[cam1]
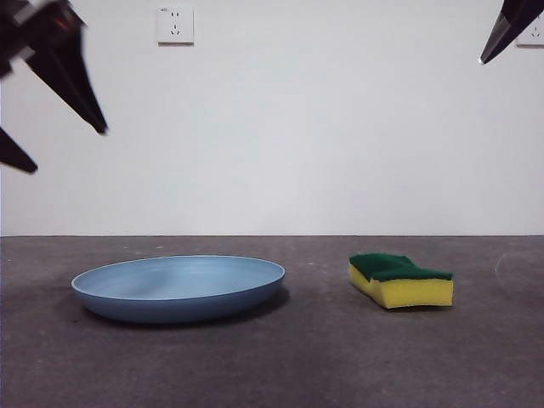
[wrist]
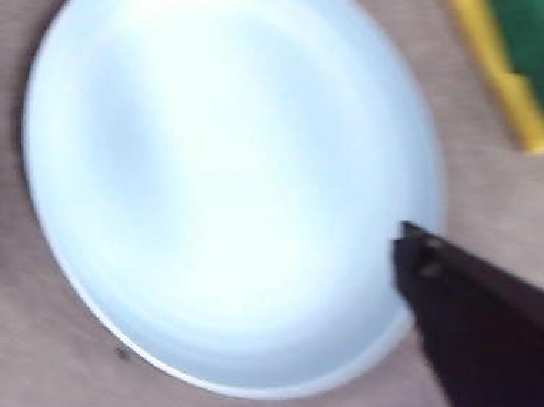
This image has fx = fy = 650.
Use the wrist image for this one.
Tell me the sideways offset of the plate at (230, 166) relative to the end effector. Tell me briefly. Looks like 0.8 inches to the right.
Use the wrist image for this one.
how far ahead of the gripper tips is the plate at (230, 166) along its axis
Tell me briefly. Roughly 6.4 inches ahead of the tips.
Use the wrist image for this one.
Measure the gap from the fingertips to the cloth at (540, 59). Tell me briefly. 12.3 inches, roughly.
